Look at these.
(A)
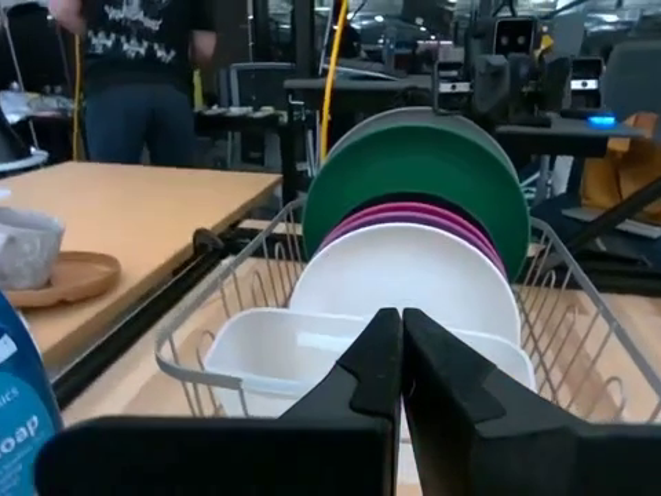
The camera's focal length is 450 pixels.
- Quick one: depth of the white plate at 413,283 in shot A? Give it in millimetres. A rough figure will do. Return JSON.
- {"result_mm": 359}
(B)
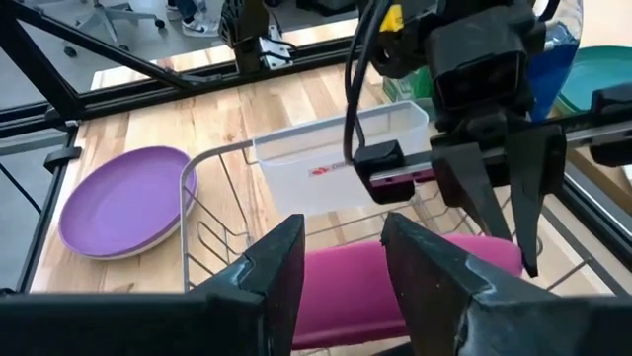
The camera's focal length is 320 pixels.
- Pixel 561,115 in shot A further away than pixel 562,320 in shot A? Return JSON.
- {"result": false}
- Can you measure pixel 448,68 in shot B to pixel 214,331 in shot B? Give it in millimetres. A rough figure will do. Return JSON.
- {"result_mm": 183}
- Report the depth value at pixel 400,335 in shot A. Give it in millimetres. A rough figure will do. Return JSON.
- {"result_mm": 87}
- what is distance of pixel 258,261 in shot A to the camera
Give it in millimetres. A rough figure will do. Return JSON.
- {"result_mm": 762}
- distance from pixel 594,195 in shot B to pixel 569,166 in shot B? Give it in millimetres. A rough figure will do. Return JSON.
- {"result_mm": 78}
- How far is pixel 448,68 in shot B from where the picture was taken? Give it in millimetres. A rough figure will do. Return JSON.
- {"result_mm": 178}
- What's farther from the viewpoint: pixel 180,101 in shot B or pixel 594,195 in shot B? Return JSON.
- {"result": "pixel 180,101 in shot B"}
